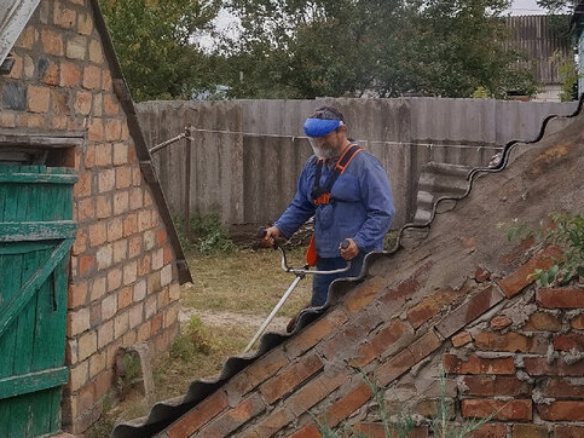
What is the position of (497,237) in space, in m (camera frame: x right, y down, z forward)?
(0.83, 0.08, 3.80)

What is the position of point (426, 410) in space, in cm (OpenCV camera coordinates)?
(54, 76, 384)

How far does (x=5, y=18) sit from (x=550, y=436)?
352 centimetres

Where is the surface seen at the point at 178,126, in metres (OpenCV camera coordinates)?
(-1.66, -1.38, 14.33)

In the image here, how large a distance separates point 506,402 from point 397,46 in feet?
50.9

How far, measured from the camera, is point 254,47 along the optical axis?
65.4 feet

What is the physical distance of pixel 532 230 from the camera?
3.58 metres

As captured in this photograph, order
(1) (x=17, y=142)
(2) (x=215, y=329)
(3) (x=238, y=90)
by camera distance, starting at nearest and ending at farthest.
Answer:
(1) (x=17, y=142)
(2) (x=215, y=329)
(3) (x=238, y=90)

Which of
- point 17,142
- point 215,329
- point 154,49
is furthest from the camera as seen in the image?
point 154,49

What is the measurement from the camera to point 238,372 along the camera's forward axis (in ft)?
13.4

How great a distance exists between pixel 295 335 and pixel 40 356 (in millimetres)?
2728

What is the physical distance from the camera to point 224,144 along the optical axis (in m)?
14.1

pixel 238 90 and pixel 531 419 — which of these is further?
pixel 238 90

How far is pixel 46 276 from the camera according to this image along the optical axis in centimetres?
619

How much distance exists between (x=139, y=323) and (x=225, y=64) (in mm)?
12810

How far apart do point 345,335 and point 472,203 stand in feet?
2.46

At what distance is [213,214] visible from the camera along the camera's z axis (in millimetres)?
14141

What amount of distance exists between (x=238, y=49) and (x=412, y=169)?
7.65 m

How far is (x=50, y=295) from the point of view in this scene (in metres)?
6.31

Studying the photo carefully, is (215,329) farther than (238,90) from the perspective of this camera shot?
No

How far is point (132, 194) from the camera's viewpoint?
7643 mm

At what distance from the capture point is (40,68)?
19.2 ft

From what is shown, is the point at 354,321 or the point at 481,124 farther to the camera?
the point at 481,124
